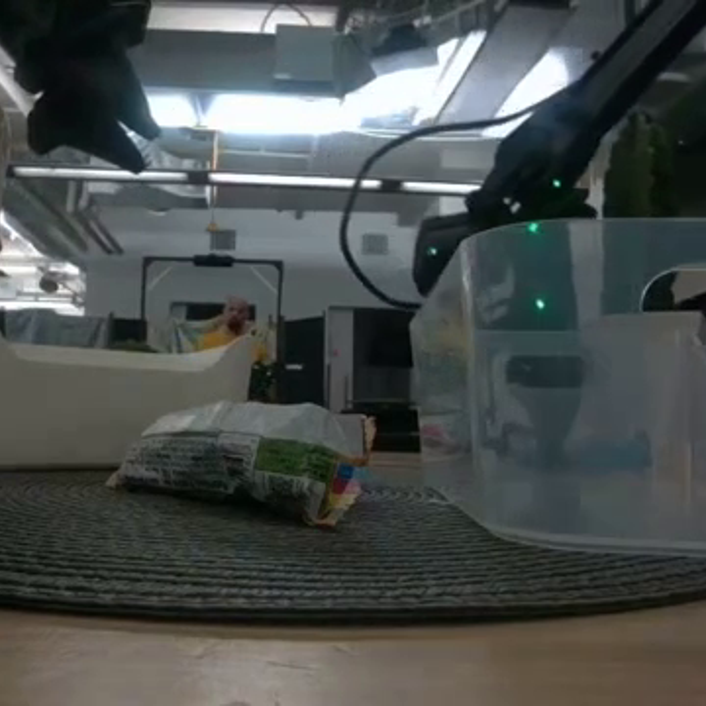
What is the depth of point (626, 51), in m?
0.509
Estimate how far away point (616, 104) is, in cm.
51.6
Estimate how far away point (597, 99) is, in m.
0.518
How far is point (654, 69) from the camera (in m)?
0.509
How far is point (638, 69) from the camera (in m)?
0.502
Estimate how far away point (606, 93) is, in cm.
51.4
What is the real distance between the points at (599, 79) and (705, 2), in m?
0.082
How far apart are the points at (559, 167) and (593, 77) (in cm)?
7.9
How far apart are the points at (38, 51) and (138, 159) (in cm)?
9.4
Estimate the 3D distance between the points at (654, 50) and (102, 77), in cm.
41.9
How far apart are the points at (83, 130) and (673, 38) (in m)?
0.453
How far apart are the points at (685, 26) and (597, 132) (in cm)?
9.1
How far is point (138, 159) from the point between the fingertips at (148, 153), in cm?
2.1
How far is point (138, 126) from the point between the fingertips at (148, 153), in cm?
2.9
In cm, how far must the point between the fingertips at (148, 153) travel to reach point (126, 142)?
3.2
